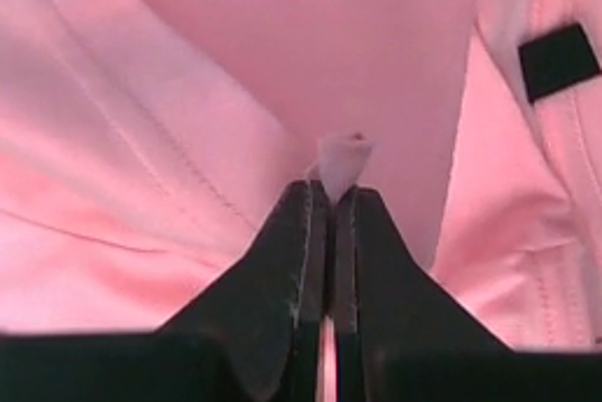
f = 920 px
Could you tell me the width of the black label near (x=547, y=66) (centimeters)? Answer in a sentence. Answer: It's about 1.9 centimeters across.
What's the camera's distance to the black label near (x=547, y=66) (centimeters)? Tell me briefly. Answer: About 24.7 centimeters from the camera.
